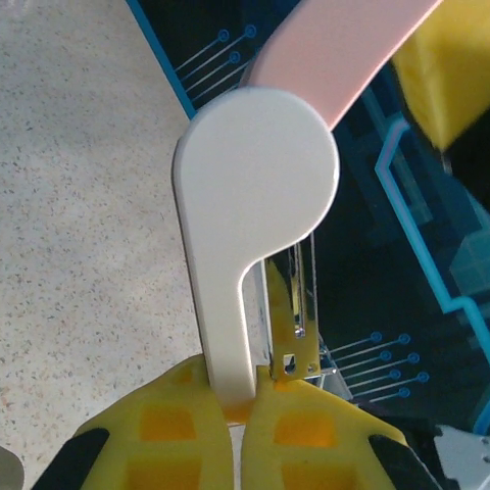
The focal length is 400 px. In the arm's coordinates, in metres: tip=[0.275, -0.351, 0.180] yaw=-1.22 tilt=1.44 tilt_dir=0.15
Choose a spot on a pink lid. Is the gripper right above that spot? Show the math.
Pink lid: at (334, 52)
Spot straight below the gripper: (237, 390)
Error right in the picture ≈ -0.050 m, after correcting for the viewing angle (in raw pixels, the point is right of the landing spot)
Error up in the picture ≈ 0.016 m
Picture right, in the arm's axes = (cos(yaw), sin(yaw)) = (cos(-1.22), sin(-1.22)) = (0.344, -0.939)
Picture up, in the arm's axes = (-sin(yaw), cos(yaw)) = (0.939, 0.344)
Move = error right × picture right + error up × picture up = -0.050 × (0.344, -0.939) + 0.016 × (0.939, 0.344) = (-0.002, 0.052) m
Goal = tip + move = (0.275, -0.351) + (-0.002, 0.052) = (0.273, -0.299) m
Distance to move = √((-0.002)² + 0.052²) = 0.052 m
Lined up (within 0.02 m)? 0.052 ≥ 0.02, so no
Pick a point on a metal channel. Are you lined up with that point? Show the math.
Metal channel: at (298, 322)
Spot straight below the gripper: (237, 390)
Error right in the picture ≈ -0.010 m, after correcting for the viewing angle (in raw pixels, the point is right of the landing spot)
Error up in the picture ≈ 0.004 m
Picture right, in the arm's axes = (cos(yaw), sin(yaw)) = (cos(-1.22), sin(-1.22)) = (0.344, -0.939)
Picture up, in the arm's axes = (-sin(yaw), cos(yaw)) = (0.939, 0.344)
Move = error right × picture right + error up × picture up = -0.010 × (0.344, -0.939) + 0.004 × (0.939, 0.344) = (0.000, 0.011) m
Goal = tip + move = (0.275, -0.351) + (0.000, 0.011) = (0.275, -0.340) m
Distance to move = √(0.000² + 0.011²) = 0.011 m
Lined up (within 0.02 m)? 0.011 < 0.02, so yes
